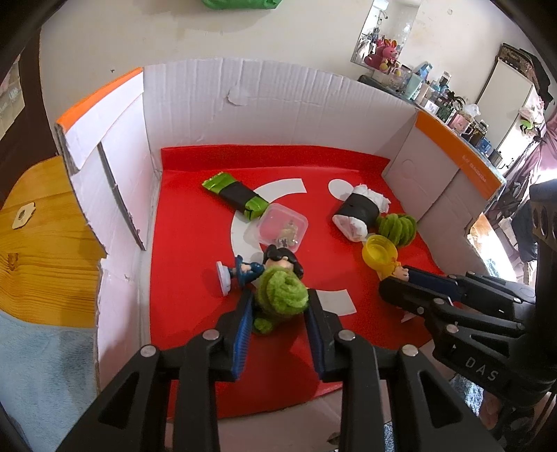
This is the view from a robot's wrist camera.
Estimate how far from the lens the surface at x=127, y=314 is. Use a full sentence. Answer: The surface at x=127, y=314 lies at roughly 9.2 cm from the camera.
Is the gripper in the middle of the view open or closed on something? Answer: Closed on something.
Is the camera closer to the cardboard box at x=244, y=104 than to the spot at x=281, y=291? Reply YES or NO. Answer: NO
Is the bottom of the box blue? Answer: No, the bottom of the box is red.
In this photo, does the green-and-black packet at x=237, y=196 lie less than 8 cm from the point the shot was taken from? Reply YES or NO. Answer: NO
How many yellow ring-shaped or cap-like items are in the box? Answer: Just one.
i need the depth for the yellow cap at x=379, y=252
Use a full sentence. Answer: From the lens, the yellow cap at x=379, y=252 is about 16.3 cm away.
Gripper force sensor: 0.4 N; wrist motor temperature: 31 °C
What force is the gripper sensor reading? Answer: The gripper force sensor reads 0.4 N.
